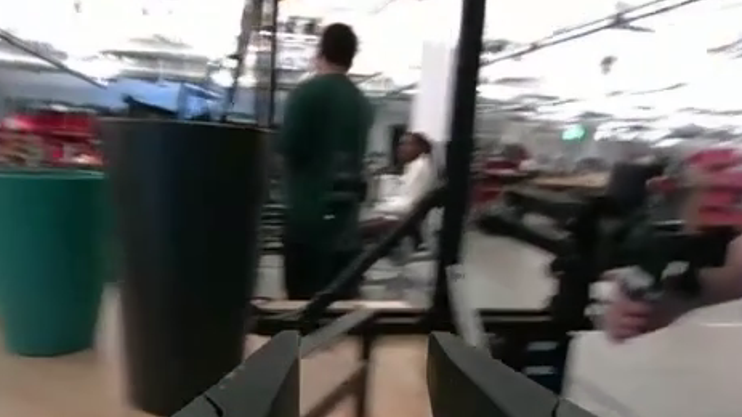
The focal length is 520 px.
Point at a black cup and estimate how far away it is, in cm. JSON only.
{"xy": [186, 255], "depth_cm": 21.6}
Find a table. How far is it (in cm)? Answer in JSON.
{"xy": [50, 400], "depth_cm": 24.3}
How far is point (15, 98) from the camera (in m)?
5.041
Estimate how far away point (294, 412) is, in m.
0.092
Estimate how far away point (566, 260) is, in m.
0.851
